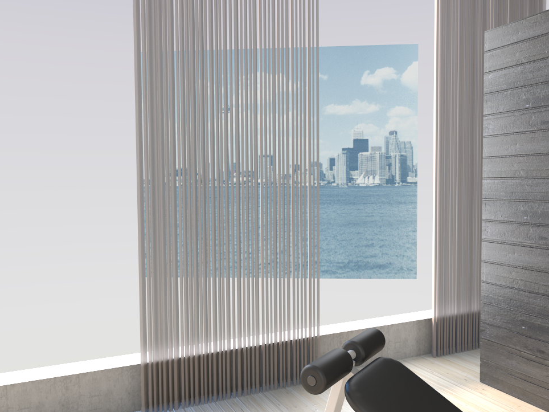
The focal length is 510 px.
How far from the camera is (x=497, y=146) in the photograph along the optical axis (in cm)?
297

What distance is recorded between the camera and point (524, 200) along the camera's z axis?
2.81 metres

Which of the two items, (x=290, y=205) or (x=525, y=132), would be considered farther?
(x=290, y=205)

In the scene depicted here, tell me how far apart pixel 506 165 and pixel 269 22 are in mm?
1601

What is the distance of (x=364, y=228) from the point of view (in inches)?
1265

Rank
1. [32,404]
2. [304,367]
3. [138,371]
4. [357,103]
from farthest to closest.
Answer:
1. [357,103]
2. [138,371]
3. [32,404]
4. [304,367]

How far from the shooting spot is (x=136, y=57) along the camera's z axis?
262 centimetres

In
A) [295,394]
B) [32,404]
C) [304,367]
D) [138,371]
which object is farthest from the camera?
[295,394]

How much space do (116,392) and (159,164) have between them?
4.09 ft

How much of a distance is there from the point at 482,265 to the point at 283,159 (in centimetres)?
138

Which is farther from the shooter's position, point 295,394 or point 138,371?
point 295,394

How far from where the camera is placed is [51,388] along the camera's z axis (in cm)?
258

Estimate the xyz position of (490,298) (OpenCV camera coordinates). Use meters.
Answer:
(1.30, 0.56, 3.04)

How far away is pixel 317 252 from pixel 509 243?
1115mm

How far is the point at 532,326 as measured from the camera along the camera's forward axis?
9.12ft

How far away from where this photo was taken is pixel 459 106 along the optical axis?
11.8ft

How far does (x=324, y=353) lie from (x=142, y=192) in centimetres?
156

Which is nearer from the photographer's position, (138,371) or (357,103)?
(138,371)

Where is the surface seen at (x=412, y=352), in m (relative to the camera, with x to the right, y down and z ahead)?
(0.98, 1.04, 3.58)

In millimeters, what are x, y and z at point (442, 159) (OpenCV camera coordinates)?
(1179, -324, 3547)

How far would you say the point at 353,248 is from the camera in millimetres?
32208

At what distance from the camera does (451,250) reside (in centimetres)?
360

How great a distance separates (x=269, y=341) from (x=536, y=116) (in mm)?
2007
